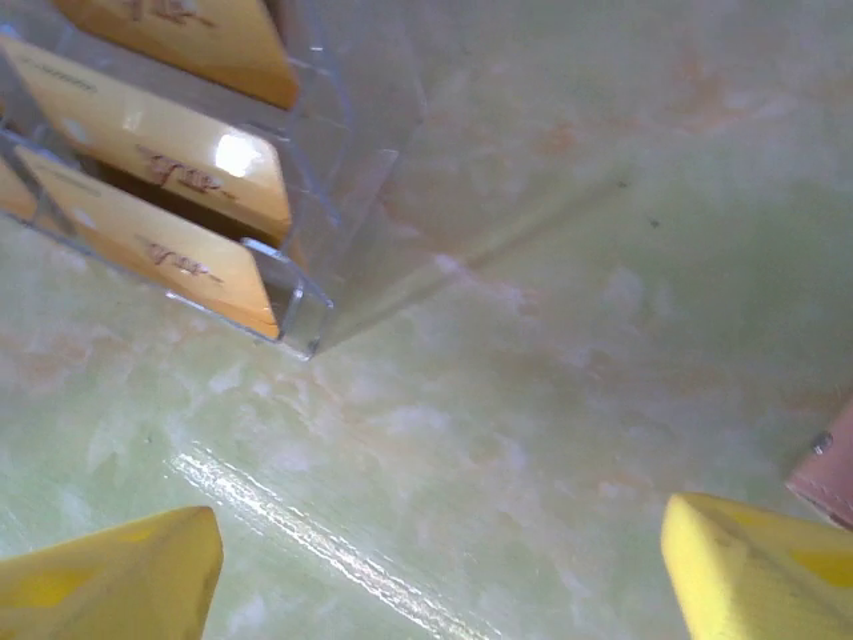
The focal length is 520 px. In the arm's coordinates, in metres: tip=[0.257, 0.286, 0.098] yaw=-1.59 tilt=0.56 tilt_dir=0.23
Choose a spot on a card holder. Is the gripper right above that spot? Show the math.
Card holder: pixel (829, 470)
Going straight down, the gripper lands at: (478, 454)
Offset right in the picture ≈ 0.109 m
Offset up in the picture ≈ -0.005 m
Picture right, in the arm's axes = (cos(yaw), sin(yaw)) = (cos(-1.59), sin(-1.59)) = (-0.019, -1.000)
Picture up, in the arm's axes = (-sin(yaw), cos(yaw)) = (1.000, -0.019)
Move = offset right × picture right + offset up × picture up = 0.109 × (-0.019, -1.000) + (-0.005) × (1.000, -0.019) = (-0.007, -0.109) m
Goal = tip + move = (0.257, 0.286) + (-0.007, -0.109) = (0.250, 0.177) m
Distance to move = √((-0.007)² + (-0.109)²) = 0.109 m
Lined up (within 0.02 m)? 0.109 ≥ 0.02, so no
